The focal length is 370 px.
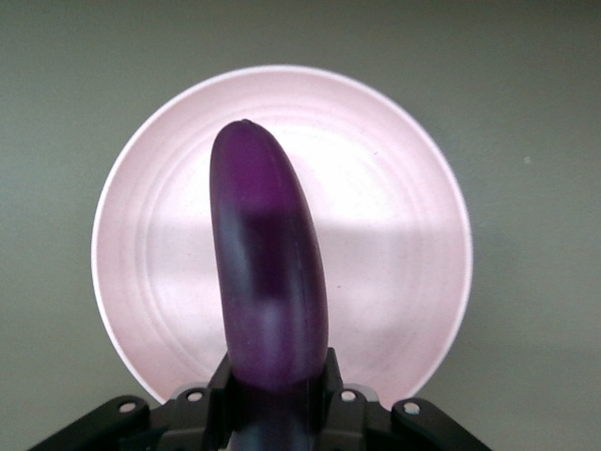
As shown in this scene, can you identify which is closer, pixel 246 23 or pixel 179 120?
pixel 179 120

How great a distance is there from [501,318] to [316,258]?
0.137 meters

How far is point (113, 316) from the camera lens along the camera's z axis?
194mm

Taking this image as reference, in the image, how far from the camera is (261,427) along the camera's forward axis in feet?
0.411

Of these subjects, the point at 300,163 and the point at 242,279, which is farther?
the point at 300,163

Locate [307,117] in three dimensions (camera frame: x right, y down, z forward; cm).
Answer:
(0.2, -6.3, 20.4)

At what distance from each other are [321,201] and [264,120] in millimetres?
56

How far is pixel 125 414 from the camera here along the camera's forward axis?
10.4cm

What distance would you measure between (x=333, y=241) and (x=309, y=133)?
0.063 m

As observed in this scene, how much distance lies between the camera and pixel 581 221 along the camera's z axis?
0.667 feet

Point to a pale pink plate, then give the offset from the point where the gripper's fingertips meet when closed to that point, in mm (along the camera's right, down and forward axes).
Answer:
[394, 235], offset (61, -59, 39)

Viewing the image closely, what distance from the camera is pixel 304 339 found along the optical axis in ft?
0.407

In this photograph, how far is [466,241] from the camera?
7.22 inches

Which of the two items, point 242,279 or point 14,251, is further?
point 14,251

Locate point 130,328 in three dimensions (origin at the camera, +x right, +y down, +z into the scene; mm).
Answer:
(-95, 54, 198)

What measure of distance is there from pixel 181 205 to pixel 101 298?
65 millimetres

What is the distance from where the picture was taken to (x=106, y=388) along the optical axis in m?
0.221

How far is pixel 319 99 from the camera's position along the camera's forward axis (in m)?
0.197

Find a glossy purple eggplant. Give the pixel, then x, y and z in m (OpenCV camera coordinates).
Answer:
[268, 282], at (-0.012, 0.018, 0.122)
